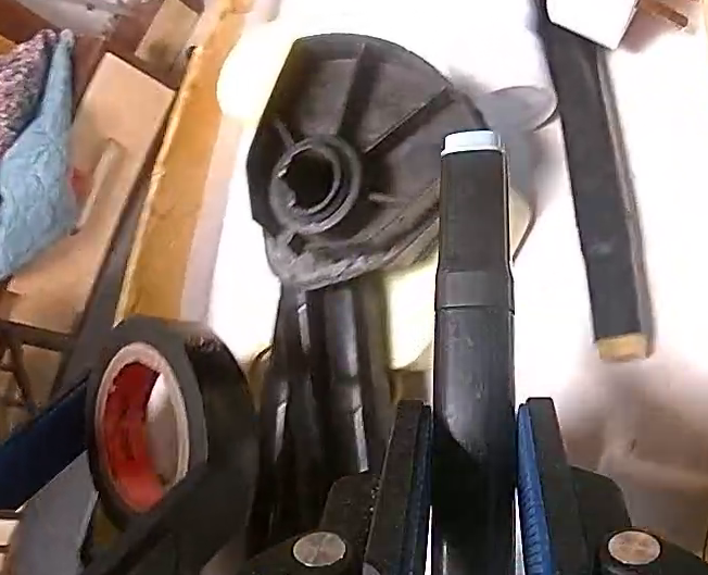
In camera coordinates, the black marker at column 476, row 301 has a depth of 12 centimeters.
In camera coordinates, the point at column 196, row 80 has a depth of 23 centimeters.
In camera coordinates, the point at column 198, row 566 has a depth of 12 centimeters.
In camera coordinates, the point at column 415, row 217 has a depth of 15 centimeters.
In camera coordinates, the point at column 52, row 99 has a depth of 125 centimeters.
